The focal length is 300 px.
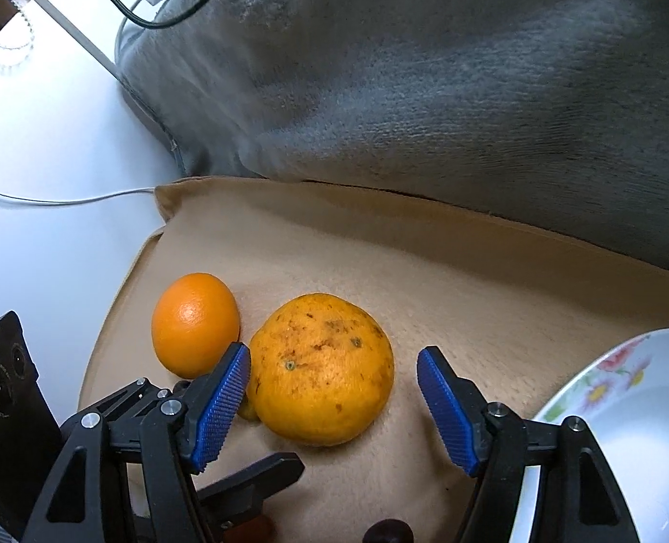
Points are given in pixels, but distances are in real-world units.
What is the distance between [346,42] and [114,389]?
0.384 meters

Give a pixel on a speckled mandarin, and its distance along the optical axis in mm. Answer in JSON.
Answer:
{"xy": [323, 372], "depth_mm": 112}

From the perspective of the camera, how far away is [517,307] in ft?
0.420

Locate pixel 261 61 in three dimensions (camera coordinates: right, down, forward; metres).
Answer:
(-0.036, -0.104, 0.117)

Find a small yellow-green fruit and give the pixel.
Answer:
[247, 409]

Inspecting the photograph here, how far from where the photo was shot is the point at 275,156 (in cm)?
19.3

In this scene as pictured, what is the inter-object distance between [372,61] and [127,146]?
1.055 feet

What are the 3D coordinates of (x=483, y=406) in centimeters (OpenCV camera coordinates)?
(4.5, 4.0, 7.4)

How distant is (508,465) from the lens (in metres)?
0.050

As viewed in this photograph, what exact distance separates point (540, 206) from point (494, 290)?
50 mm

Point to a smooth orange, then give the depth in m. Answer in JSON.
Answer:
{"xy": [195, 323], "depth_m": 0.170}

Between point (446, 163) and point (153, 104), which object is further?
point (153, 104)

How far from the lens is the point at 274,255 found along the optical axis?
22.0cm

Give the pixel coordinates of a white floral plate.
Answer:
(641, 430)

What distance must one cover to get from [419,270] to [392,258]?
0.019 metres

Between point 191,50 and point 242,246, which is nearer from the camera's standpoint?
point 191,50

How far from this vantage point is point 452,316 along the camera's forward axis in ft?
0.472

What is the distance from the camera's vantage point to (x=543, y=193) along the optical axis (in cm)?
9.6

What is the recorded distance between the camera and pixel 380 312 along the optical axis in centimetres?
16.4

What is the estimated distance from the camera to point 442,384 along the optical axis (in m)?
0.088

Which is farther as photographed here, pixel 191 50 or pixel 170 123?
pixel 170 123
